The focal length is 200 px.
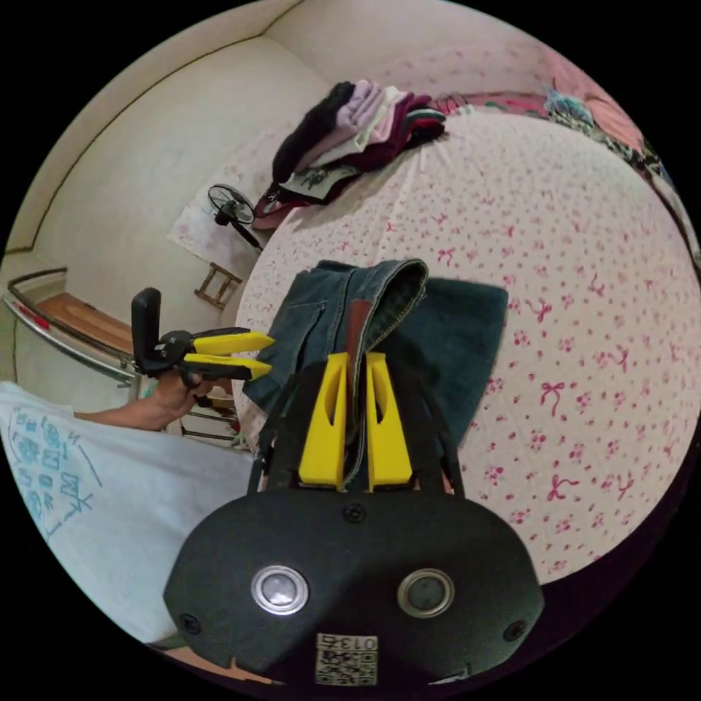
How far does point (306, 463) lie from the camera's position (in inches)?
2.46

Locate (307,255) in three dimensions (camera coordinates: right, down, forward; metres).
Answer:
(-0.110, -0.252, 0.474)

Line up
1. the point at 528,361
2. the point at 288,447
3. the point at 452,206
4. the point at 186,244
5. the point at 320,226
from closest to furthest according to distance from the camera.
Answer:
the point at 288,447 → the point at 528,361 → the point at 452,206 → the point at 320,226 → the point at 186,244

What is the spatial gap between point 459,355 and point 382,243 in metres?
0.248

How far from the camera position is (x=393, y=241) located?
31.9 centimetres

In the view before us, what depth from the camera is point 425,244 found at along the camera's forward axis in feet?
0.913

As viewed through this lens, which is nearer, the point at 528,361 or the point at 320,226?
the point at 528,361

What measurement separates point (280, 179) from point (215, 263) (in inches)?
57.65

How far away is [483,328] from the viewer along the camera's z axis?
18.6 centimetres

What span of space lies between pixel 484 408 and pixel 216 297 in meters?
2.097

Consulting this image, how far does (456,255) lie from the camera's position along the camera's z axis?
24.2 cm

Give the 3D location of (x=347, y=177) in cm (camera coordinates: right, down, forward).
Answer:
(-1.3, -55.6, 49.8)

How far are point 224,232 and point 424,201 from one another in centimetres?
186.5

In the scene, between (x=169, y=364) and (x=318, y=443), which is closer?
(x=318, y=443)

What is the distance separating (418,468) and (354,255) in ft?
1.251

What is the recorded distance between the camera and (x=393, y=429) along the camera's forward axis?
74 mm

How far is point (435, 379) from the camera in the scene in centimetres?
20.3

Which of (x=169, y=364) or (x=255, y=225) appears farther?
(x=255, y=225)

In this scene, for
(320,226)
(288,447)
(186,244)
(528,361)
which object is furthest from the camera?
(186,244)

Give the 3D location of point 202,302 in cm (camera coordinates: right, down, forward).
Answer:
(-138.3, -49.5, 157.2)

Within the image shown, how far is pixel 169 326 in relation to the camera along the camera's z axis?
1426 mm

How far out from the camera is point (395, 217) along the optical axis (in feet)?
1.108

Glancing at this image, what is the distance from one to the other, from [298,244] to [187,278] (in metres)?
1.586
